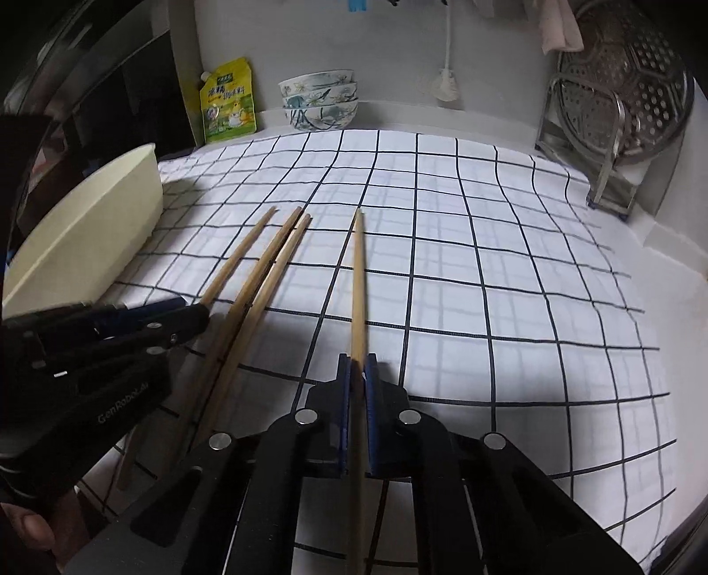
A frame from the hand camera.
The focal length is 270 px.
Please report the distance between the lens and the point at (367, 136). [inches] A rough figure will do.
The depth is 11 inches.
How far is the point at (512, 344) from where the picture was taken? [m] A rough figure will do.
I'd say 0.13 metres.
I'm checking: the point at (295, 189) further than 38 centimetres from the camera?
no
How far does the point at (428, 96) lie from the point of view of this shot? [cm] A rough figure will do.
The point at (428, 96) sits about 36 centimetres away.
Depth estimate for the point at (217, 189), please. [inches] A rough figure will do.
That's 11 inches.
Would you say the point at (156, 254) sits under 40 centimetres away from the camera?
yes
